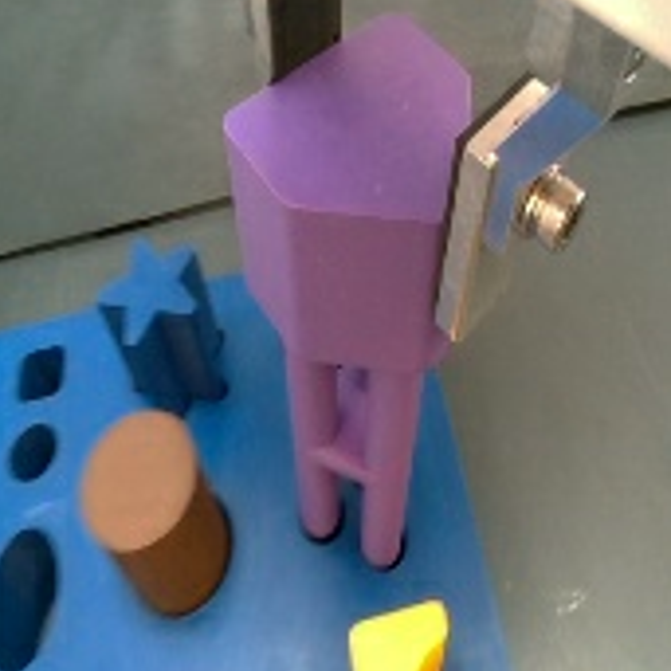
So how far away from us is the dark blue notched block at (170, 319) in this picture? Depth: 0.248 meters.
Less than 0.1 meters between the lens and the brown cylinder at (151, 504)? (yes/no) no
